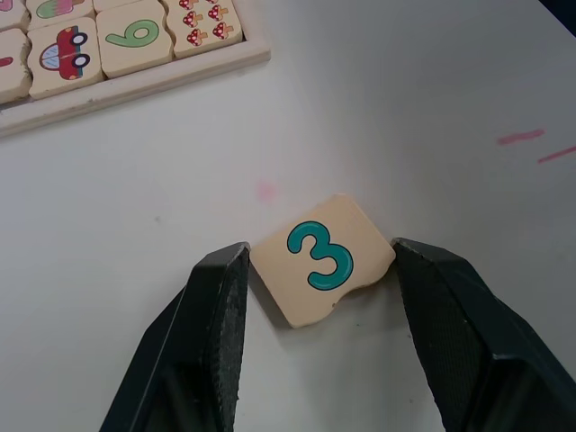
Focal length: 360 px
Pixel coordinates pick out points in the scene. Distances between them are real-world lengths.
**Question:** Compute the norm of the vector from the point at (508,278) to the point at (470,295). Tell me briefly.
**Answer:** My estimate is 41 millimeters.

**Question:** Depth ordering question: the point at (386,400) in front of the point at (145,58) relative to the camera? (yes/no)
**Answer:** yes

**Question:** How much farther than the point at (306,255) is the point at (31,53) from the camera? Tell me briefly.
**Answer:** 37 millimeters, approximately.

